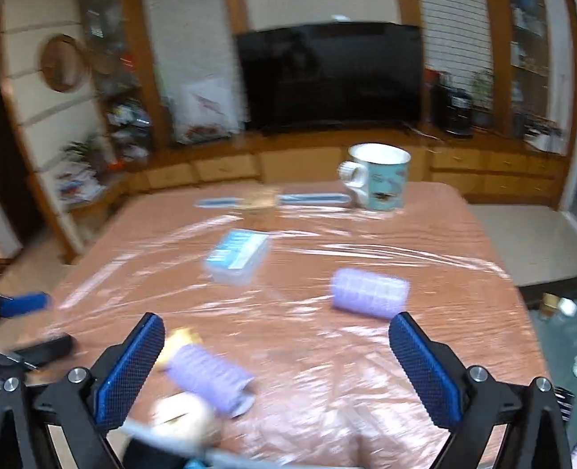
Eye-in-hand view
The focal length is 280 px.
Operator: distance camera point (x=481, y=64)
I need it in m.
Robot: 1.524 meters
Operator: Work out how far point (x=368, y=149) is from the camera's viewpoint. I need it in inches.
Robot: 16.2 inches
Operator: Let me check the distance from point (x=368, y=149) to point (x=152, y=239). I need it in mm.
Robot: 385 millimeters
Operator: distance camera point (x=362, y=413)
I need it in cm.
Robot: 18.1 centimeters
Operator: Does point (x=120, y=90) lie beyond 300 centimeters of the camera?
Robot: nope
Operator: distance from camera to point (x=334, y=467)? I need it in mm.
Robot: 137 millimeters
